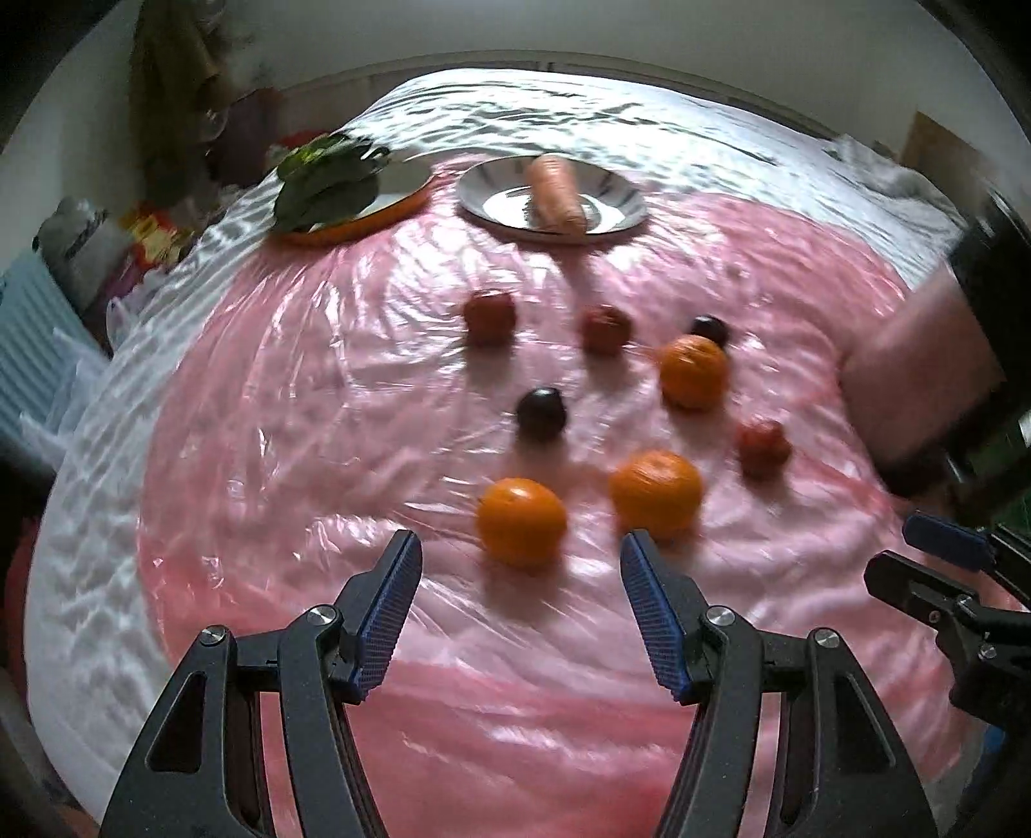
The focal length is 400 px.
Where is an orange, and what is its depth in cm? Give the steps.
Location: (520, 519)
Edge pixels: (477, 509), (562, 536)
Apparent span = √((562 - 477)² + (536 - 509)²) = 89 px
Actual span ≈ 3.9 cm
Distance from the camera = focal length · actual span / apparent span = 400 · 3.9 / 89 = 17.5 cm
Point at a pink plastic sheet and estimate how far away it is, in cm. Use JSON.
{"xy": [330, 411], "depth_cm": 20.4}
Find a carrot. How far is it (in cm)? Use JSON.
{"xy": [549, 176], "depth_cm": 31.4}
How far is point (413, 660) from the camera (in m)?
0.145
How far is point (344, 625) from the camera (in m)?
0.071
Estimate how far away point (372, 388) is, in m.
0.214
